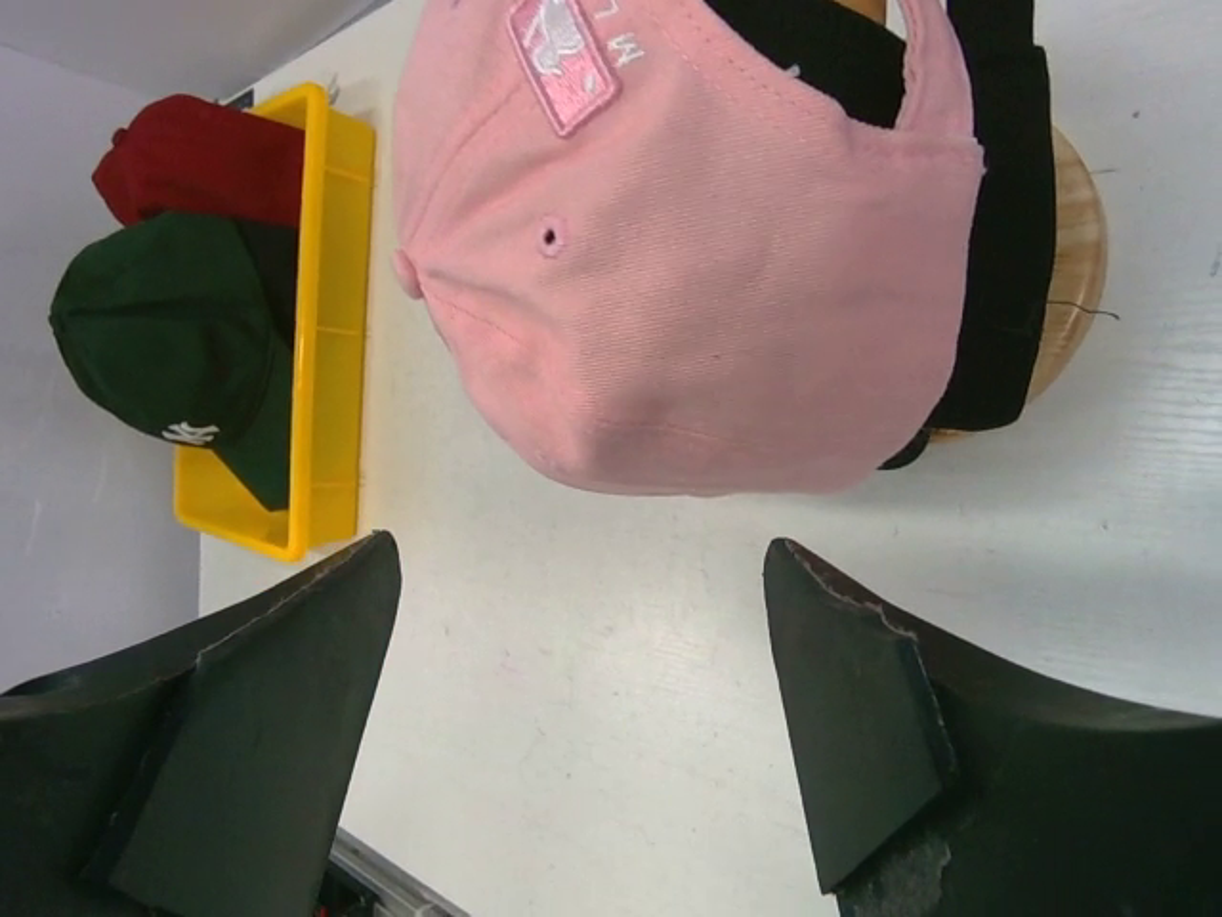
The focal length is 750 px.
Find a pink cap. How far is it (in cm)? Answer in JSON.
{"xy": [690, 276], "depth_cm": 15.2}
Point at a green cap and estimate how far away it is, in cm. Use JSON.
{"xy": [167, 339], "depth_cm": 56.3}
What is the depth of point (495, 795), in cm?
52.7
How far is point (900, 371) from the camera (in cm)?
16.5
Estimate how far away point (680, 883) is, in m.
0.426
